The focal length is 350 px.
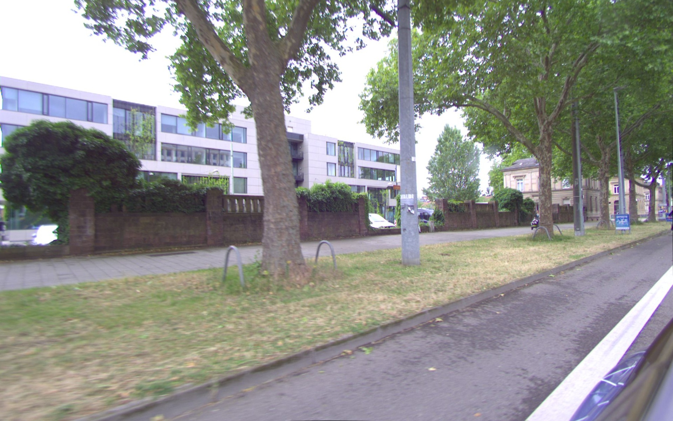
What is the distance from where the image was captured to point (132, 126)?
144 ft

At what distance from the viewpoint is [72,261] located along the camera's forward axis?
10318mm

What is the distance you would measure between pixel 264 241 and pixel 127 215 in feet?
29.0

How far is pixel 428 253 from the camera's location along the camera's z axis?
11.7 meters

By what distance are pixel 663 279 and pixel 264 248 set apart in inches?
326

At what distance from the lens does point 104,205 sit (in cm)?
1263

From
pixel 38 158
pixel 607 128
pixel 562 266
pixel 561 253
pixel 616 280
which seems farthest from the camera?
pixel 607 128

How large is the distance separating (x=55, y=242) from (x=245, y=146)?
43557 mm

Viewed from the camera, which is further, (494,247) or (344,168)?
(344,168)

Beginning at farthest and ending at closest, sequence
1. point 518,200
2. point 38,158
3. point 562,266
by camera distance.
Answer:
point 518,200 > point 38,158 > point 562,266

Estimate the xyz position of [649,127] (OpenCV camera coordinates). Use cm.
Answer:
(2941, -702, 3223)

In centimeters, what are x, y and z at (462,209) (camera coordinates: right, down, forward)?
(1101, 23, 2929)

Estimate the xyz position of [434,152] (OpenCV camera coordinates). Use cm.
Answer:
(1652, -841, 5627)

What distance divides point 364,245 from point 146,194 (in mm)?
8979

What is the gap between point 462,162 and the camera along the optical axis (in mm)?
52606

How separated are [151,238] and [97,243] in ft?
5.73

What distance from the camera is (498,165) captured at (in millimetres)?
79881

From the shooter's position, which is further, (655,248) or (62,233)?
(655,248)

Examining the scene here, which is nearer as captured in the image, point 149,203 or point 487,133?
point 149,203

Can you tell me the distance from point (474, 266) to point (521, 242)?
8.43 metres

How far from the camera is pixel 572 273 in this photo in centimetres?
807

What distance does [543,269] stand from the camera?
7.87 metres

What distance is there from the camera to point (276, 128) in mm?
6703
